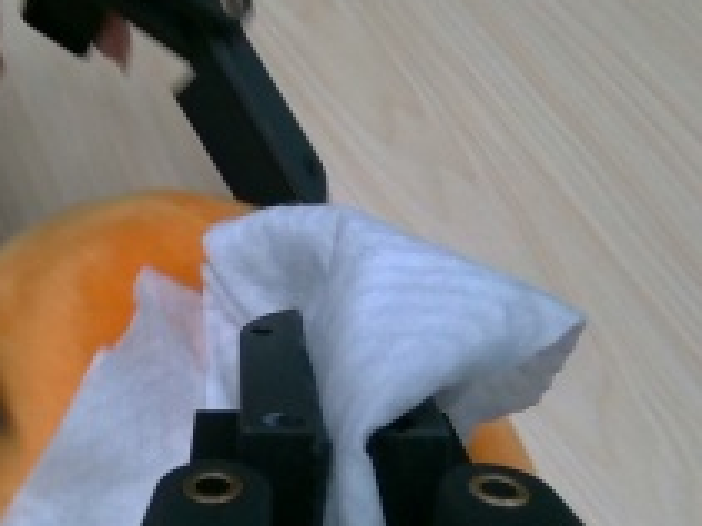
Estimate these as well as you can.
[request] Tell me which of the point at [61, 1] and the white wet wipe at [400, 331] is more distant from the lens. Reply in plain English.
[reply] Comparing how far the point at [61, 1] and the white wet wipe at [400, 331] are from the camera, the farther is the point at [61, 1].
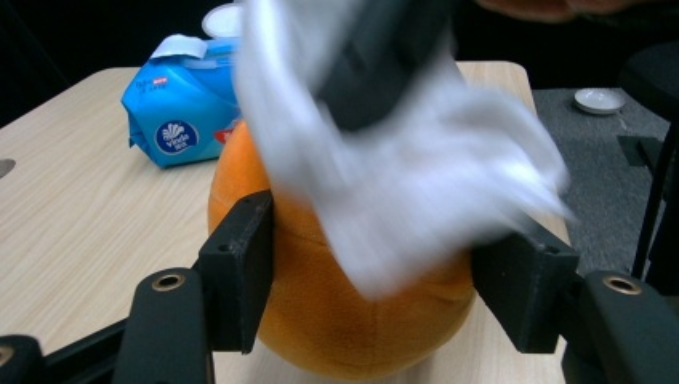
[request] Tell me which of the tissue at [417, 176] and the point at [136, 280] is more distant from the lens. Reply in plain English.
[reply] Comparing how far the tissue at [417, 176] and the point at [136, 280] are from the camera, the farther is the point at [136, 280].
